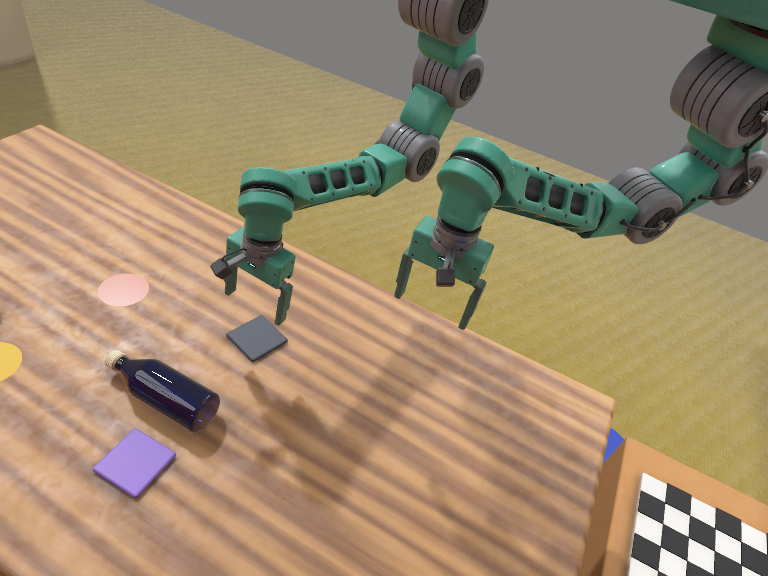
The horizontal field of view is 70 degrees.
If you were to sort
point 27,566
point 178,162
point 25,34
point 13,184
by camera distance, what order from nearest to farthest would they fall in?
point 27,566, point 13,184, point 178,162, point 25,34

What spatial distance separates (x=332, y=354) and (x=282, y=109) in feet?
9.060

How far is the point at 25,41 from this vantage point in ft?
11.006

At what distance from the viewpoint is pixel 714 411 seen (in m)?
2.261

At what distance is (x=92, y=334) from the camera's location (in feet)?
3.511

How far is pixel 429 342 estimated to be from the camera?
1.206 m

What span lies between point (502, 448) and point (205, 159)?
2470 mm

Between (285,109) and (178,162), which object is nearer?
(178,162)

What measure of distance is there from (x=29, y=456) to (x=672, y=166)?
1155 millimetres

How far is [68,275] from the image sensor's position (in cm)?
116.9

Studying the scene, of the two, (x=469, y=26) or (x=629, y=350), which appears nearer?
(x=469, y=26)

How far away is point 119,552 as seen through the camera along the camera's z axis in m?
0.801

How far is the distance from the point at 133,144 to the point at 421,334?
7.904 feet

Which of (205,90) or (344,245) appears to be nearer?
(344,245)

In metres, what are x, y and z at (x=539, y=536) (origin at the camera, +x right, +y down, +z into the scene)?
(0.264, 0.422, 0.928)

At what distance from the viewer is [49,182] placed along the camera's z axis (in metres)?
1.381

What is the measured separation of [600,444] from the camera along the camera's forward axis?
108.6 centimetres

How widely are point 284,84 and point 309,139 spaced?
744 millimetres

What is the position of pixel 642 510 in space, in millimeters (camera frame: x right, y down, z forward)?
(641, 552, 1354)

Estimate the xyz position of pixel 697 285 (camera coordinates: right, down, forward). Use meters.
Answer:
(1.658, -0.013, 2.889)

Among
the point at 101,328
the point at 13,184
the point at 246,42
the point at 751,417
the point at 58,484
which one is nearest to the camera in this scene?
the point at 58,484

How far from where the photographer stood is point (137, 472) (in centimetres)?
88.0

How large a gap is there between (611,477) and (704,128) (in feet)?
3.394
